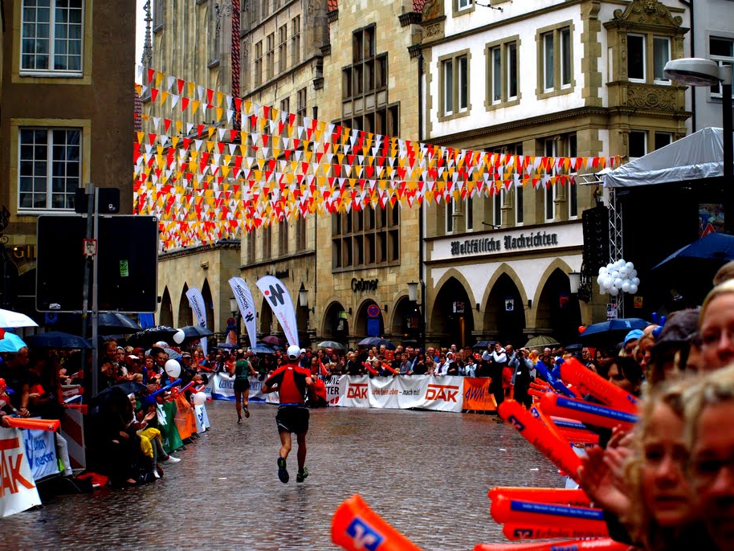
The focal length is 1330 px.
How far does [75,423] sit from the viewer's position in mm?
16707

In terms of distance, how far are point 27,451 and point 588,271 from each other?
72.9ft

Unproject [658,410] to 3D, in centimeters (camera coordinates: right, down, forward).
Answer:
(57, 26, 260)

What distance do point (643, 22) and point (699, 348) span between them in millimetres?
38896

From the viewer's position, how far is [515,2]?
146ft

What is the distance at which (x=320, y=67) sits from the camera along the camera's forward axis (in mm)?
57541

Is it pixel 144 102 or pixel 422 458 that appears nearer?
pixel 422 458

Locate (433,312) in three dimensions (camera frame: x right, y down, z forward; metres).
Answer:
(2.38, 1.34, 47.83)

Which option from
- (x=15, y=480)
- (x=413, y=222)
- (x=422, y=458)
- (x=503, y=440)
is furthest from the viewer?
(x=413, y=222)

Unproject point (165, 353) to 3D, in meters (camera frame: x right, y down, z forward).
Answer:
(-3.62, 1.39, 23.86)

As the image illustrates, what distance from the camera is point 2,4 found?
2659 centimetres

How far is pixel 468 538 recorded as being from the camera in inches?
444

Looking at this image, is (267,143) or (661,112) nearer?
(661,112)

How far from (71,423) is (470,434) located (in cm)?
1070

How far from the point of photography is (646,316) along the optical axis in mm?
34547

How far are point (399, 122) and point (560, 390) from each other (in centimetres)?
4230

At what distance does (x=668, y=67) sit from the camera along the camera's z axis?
16.1m

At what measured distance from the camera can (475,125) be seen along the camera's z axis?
46421 millimetres

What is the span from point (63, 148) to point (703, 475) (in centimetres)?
2842

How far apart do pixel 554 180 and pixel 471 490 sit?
23.3 meters

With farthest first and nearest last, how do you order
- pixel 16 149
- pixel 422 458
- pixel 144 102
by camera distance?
pixel 144 102
pixel 16 149
pixel 422 458

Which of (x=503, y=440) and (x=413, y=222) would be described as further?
(x=413, y=222)

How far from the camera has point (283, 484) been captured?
1607 centimetres
